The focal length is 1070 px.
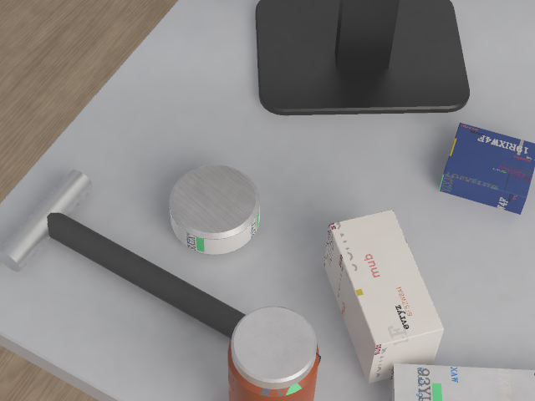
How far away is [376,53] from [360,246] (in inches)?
10.44

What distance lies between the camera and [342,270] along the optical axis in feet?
3.056

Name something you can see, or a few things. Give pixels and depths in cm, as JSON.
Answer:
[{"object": "can", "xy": [215, 209], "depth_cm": 99.3}]

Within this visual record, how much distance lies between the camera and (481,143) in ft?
3.448

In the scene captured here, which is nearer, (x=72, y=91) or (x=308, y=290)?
(x=308, y=290)

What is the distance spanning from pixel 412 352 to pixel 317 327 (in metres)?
0.099

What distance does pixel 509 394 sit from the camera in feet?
2.929

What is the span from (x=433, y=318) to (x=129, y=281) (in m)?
0.277

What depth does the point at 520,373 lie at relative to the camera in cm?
90.4

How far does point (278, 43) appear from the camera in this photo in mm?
1149

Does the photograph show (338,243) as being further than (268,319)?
Yes

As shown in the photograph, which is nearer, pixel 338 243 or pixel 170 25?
pixel 338 243

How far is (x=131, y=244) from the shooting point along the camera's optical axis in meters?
1.011

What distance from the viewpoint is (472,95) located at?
112.4 cm

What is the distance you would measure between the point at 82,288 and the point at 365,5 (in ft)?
1.270

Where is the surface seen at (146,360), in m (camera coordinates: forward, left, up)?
(0.943, 0.106, -0.141)

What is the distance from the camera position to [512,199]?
1023 mm

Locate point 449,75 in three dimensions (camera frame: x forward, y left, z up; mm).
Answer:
(1126, -191, 131)
